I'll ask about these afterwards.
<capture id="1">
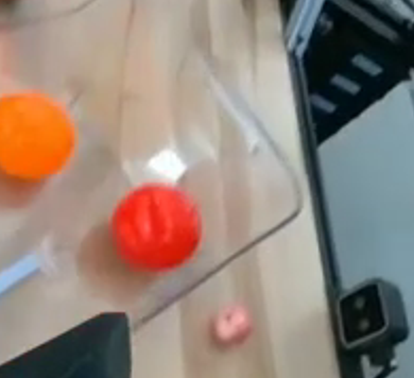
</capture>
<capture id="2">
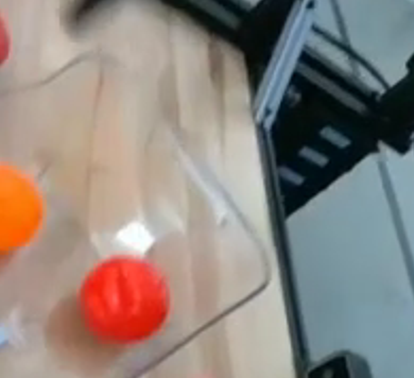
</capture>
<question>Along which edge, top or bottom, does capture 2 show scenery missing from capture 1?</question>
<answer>Top</answer>
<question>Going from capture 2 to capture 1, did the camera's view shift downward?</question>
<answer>Yes</answer>
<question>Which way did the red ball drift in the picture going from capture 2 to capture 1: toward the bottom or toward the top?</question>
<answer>Toward the top</answer>
